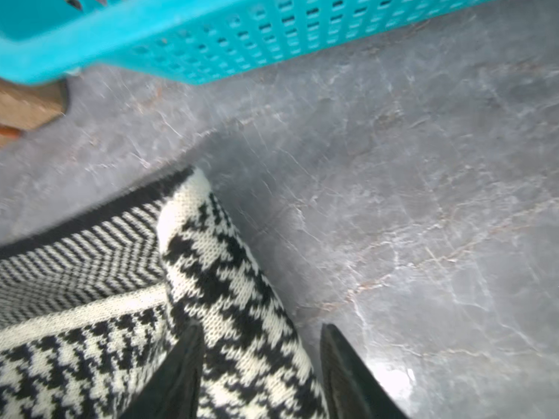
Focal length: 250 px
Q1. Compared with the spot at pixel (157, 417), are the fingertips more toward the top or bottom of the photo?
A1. The fingertips are nearer the top of the photo than the spot at pixel (157, 417).

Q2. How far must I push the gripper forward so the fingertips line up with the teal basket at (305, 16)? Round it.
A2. The teal basket at (305, 16) is 7 centimetres ahead.

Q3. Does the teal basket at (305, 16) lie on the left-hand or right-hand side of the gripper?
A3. Right, I think.

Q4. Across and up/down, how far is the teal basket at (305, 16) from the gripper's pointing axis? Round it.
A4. Go 2 centimetres to the right and 10 centimetres up.

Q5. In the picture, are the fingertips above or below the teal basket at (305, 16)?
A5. The fingertips appear below the teal basket at (305, 16) in the picture.

